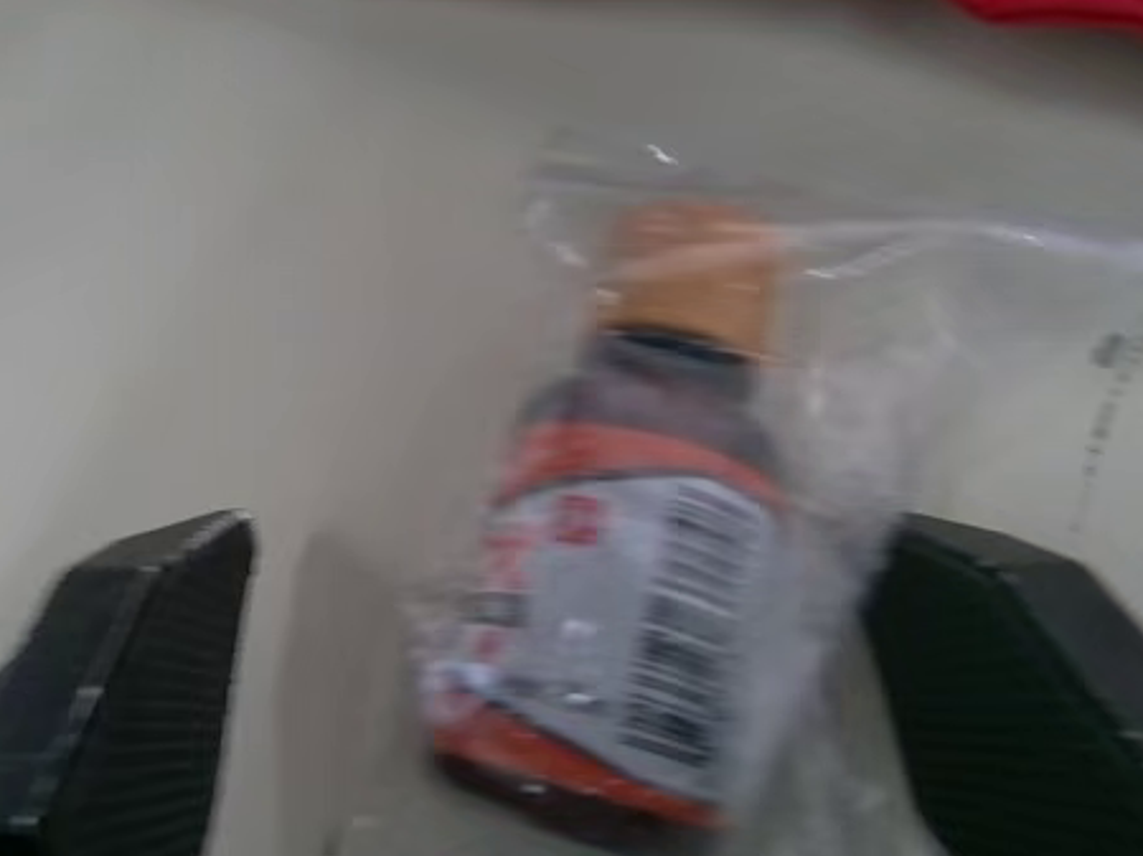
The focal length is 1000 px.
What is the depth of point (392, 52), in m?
0.144
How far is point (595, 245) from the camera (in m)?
0.120
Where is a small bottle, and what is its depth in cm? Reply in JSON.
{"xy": [582, 694], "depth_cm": 8.0}
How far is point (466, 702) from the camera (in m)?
0.084
